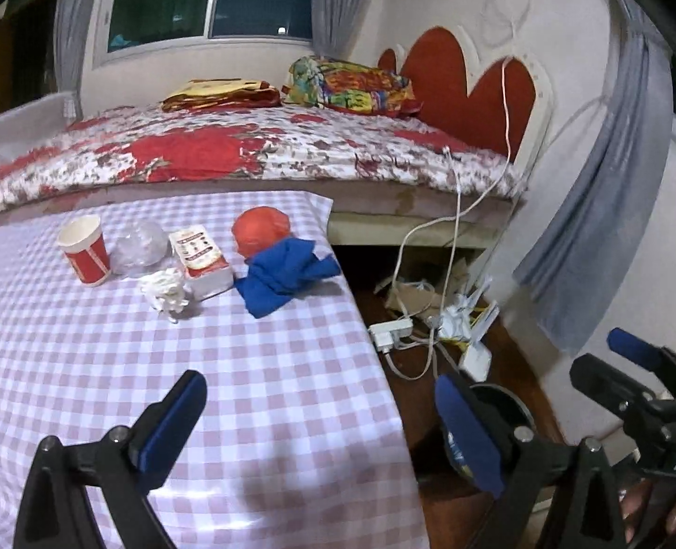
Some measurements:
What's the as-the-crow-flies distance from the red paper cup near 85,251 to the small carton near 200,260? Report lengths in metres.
0.157 metres

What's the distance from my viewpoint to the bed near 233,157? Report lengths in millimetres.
527 millimetres

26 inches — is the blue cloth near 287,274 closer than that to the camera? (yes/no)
Yes

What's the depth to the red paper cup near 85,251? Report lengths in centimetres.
24.9 centimetres

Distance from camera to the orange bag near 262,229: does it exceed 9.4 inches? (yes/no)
Yes

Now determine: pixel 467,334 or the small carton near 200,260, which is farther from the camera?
Pixel 467,334

